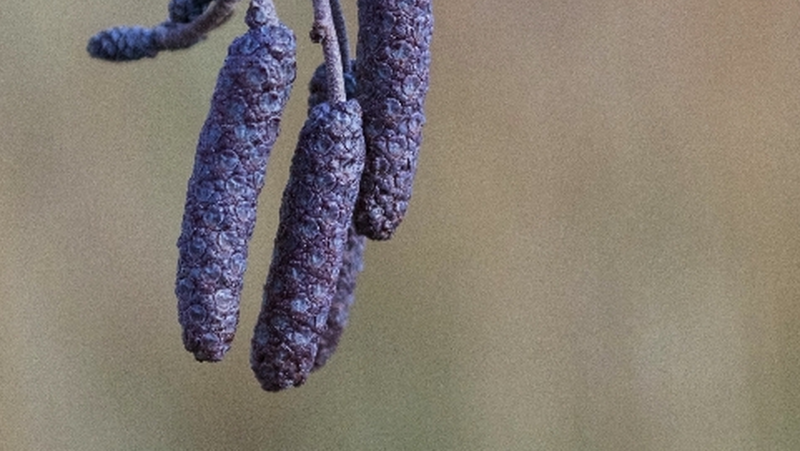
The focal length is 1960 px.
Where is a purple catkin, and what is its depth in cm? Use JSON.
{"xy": [230, 182], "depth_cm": 14.2}
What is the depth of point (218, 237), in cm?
14.1
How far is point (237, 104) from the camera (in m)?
0.142
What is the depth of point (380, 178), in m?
0.147
